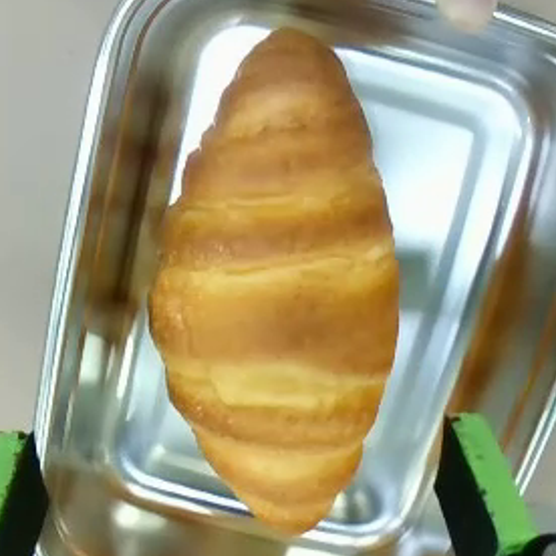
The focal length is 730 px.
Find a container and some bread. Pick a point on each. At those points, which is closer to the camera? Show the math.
Container: at (504, 131), depth ≈ 19.9 cm
Bread: at (274, 283), depth ≈ 17.4 cm
Comparison: 17.4 < 19.9
Answer: bread
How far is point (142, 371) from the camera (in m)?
0.23
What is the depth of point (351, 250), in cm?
17.3
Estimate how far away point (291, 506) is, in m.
0.20
